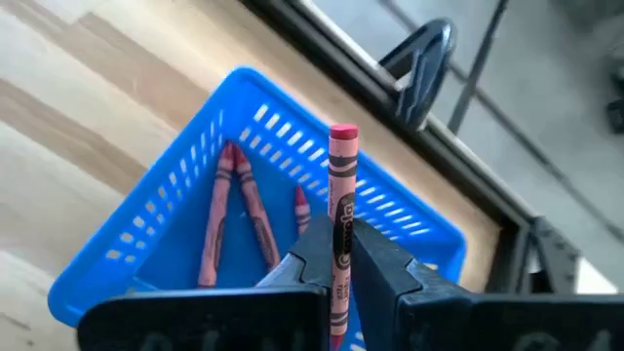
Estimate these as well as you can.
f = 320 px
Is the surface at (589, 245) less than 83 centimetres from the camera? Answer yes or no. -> No
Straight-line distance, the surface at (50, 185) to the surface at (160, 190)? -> 6.6 centimetres
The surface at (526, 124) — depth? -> 185.7 centimetres
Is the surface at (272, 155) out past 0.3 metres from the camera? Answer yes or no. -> No
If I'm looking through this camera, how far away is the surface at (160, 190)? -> 12.3 centimetres
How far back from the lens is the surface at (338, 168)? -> 9.4 centimetres
